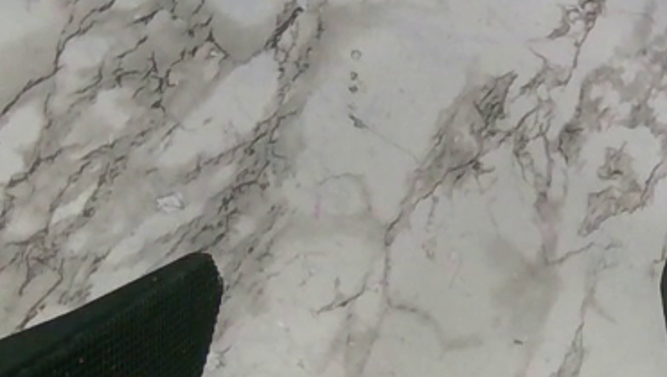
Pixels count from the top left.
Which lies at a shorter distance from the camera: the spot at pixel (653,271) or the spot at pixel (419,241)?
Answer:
The spot at pixel (419,241).
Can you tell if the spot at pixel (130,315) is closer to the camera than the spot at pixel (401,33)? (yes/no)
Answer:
Yes.
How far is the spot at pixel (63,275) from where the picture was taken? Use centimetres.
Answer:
32.3 centimetres.
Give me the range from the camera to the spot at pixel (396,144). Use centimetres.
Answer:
39.8 centimetres.
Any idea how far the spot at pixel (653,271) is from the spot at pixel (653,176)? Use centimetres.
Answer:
6.3 centimetres.
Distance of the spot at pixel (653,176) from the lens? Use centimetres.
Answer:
47.0 centimetres.
